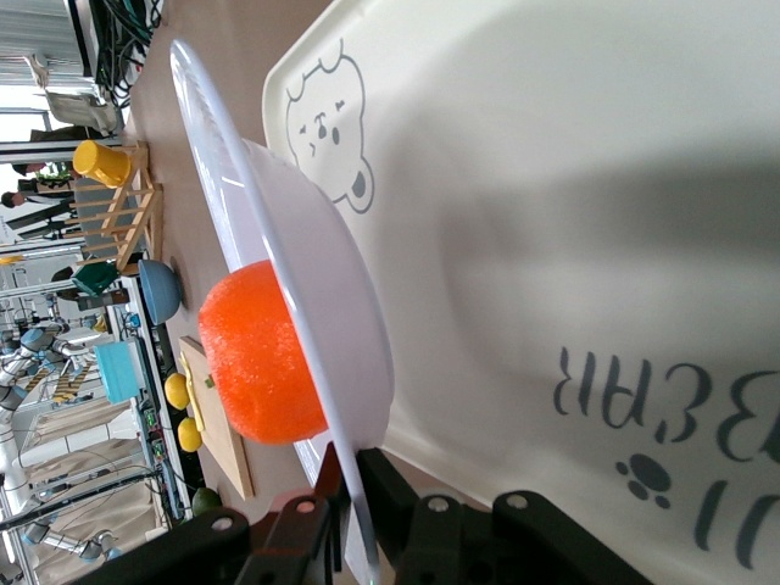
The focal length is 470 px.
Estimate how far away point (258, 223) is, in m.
0.115
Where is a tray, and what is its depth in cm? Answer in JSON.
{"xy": [585, 221], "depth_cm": 17.0}
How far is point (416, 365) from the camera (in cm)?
28.0
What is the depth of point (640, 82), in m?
0.145
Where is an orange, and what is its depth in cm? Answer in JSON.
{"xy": [251, 352], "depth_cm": 16.1}
